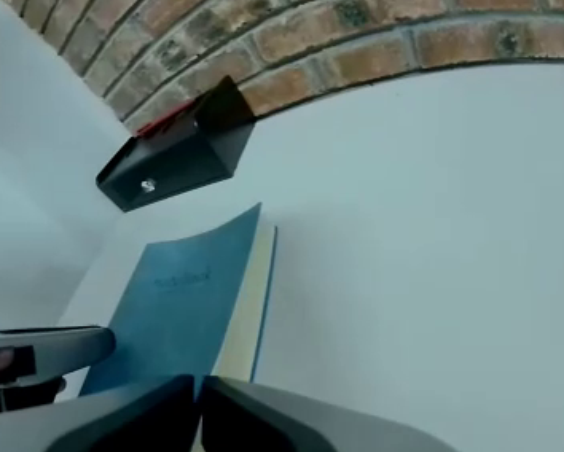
Which of these two is further from the camera: point [373, 206], point [227, 72]? Return JSON. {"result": "point [227, 72]"}
closer to camera: point [99, 171] or point [317, 382]? Return JSON. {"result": "point [317, 382]"}
What is the depth value of point [27, 97], in cm? Return JSON. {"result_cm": 23.6}
camera distance: point [343, 379] less than point [313, 276]? Return JSON. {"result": true}
